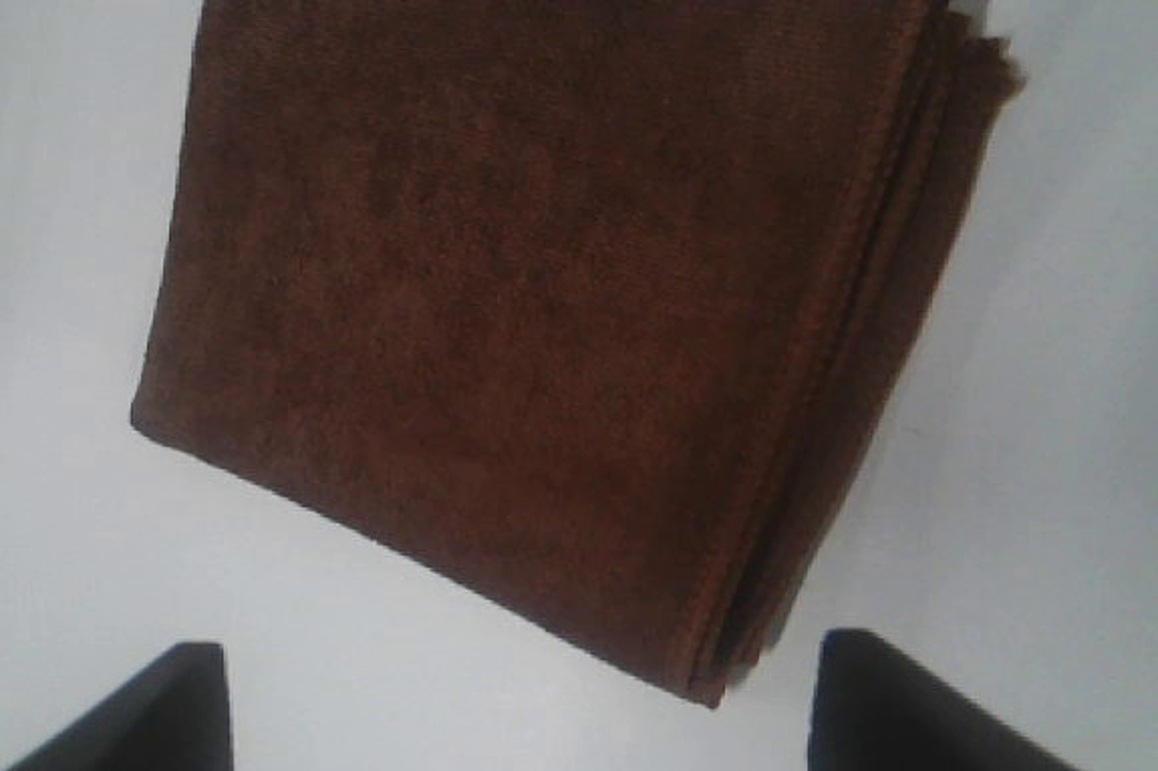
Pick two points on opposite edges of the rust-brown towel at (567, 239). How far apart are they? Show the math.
Real size ~ 18.9 cm
Opposite edges: (193, 71), (888, 385)
Size in pixels = sqrt((888 - 193)**2 + (385 - 71)**2) = 763 px
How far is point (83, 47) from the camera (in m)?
0.299
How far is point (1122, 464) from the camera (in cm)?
19.5
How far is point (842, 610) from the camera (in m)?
0.220
